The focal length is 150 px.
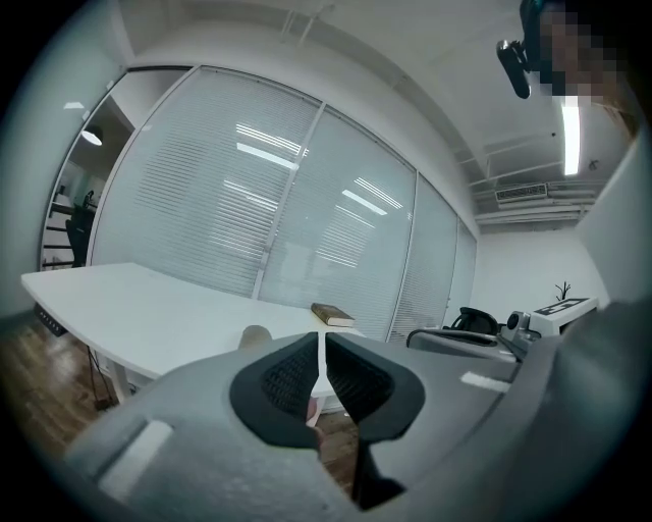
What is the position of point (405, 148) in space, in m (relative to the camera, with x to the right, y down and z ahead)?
(0.803, -1.101, 1.252)

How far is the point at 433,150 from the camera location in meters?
1.54

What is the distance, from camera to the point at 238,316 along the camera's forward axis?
515 millimetres

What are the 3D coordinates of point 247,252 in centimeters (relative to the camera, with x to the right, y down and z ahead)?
(-41.4, -2.9, 75.9)

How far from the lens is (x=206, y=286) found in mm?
673

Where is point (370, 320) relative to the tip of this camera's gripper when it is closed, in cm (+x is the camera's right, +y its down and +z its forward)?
(33.5, 43.2, 100.6)

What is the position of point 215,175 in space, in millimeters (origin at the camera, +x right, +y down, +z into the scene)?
(-598, -445, 672)

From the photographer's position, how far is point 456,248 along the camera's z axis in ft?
5.90

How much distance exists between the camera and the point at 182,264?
24.25 inches

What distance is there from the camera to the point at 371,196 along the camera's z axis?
1.11m

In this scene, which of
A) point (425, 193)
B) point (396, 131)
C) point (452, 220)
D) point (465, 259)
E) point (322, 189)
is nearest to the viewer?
point (322, 189)

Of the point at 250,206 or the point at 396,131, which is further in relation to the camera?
the point at 396,131

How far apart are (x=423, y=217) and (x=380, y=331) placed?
1.18 metres

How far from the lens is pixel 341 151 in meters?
1.00

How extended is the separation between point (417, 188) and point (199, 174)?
1.77 m

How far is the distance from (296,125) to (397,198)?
991 mm

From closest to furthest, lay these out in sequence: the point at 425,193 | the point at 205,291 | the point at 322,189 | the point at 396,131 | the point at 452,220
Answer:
the point at 205,291 → the point at 322,189 → the point at 396,131 → the point at 425,193 → the point at 452,220

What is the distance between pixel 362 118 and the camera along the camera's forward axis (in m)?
1.02

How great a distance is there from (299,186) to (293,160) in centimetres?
17.3

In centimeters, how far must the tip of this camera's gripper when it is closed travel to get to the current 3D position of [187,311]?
57.7

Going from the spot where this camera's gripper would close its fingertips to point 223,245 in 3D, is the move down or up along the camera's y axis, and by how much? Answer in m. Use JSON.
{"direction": "up", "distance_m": 0.119}

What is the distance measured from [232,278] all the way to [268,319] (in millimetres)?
325

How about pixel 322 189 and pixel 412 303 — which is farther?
pixel 412 303

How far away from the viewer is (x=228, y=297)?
2.203 ft

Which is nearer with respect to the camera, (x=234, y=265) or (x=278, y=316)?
(x=278, y=316)

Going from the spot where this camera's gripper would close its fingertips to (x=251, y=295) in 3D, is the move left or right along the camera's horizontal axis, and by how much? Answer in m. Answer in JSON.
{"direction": "left", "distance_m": 0.407}

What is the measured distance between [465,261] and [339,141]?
2.52m
